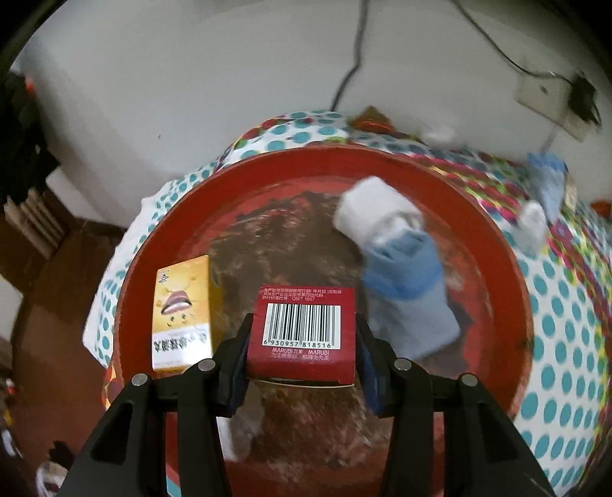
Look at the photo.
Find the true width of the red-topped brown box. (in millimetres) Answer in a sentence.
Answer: The red-topped brown box has a width of 43 mm.
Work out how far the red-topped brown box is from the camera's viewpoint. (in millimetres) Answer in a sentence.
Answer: The camera depth at the red-topped brown box is 94 mm.
